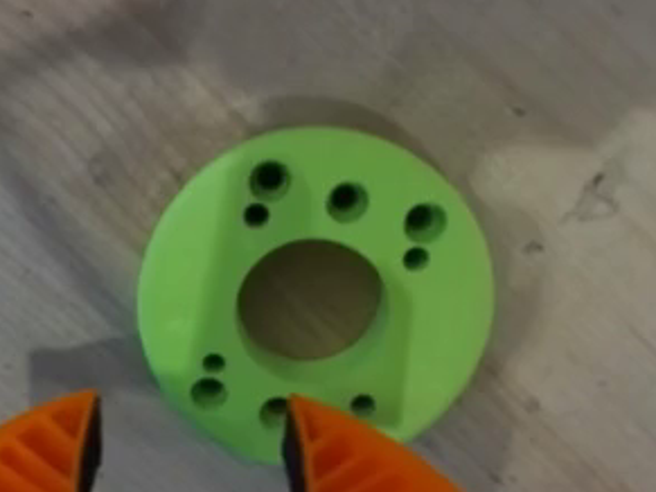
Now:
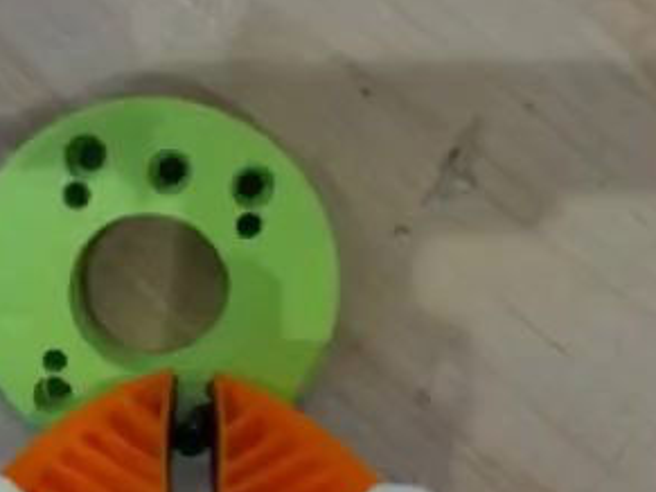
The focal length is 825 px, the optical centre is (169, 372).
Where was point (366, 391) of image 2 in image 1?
[479, 395]
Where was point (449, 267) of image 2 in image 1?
[577, 285]
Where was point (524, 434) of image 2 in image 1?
[625, 447]
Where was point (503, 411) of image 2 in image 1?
[609, 425]
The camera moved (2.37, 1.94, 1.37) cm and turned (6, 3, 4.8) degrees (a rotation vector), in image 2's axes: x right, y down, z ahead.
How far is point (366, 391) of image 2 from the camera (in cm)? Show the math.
Same point in image 1: (479, 395)
Lens distortion: small
With the camera's turn undone = (479, 395) rotated by (-6, -3, -4.8) degrees = (437, 457)
Shift in x = 437 - 366 = 71 px
Pixels from centre = 437 - 169 = 268 px
Depth = (focal length · move right - pixels from centre · move ahead) / shift = (825 · 2.37 - 268 · 1.37) / 71 = (1955.25 - 367.16) / 71 = 1588.09 / 71 = 22.4 cm
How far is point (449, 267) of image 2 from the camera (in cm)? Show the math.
Same point in image 1: (577, 285)
Lens distortion: small
With the camera's turn undone = (577, 285) rotated by (-6, -3, -4.8) degrees = (517, 342)
Shift in y = 342 - 267 = 75 px
Pixels from centre = 342 - 372 = -30 px
Depth = (focal length · move down - pixels from centre · move ahead) / shift = (825 · 1.94 - (-30) · 1.37) / 75 = (1600.5 - (-41.1)) / 75 = 1641.6 / 75 = 21.9 cm
